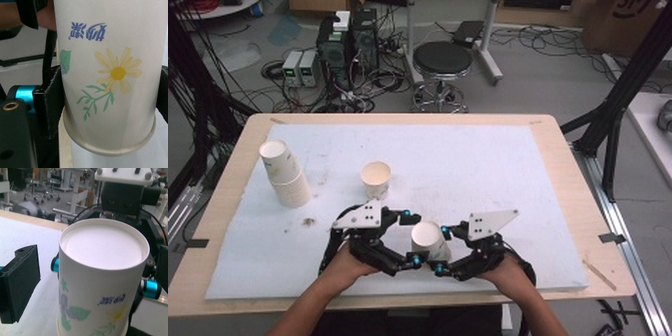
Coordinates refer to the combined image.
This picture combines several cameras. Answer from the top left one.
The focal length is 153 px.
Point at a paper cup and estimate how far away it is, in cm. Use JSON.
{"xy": [113, 52], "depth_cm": 7.1}
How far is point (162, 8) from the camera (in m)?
0.07
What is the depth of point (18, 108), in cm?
6.7
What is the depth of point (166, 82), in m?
0.09
